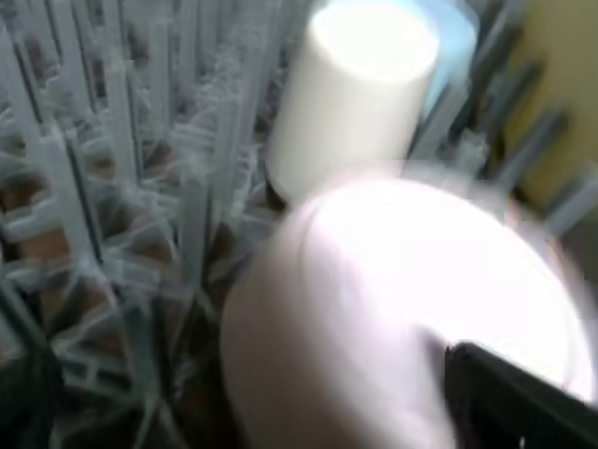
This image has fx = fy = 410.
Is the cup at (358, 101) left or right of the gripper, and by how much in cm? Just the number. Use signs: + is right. 4.6
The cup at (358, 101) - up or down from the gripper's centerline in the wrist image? up
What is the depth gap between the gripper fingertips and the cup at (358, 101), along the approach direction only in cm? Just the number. 10.1
